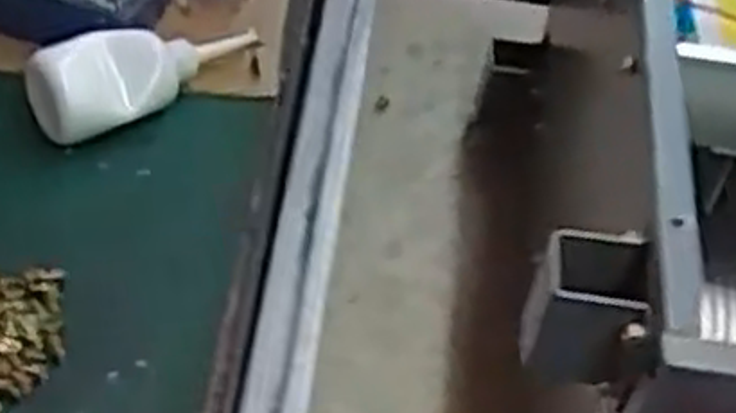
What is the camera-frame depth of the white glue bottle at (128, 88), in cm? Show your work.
Edge pixels: (29, 107), (257, 34)
Actual span across the line of sight ≈ 16.6 cm
Span in the image = √((257 - 29)² + (107 - 34)²) = 239 px
Focal length ≈ 1240 px
Distance = focal length · actual span / span in the image = 1240 · 16.6 / 239 = 86.1 cm
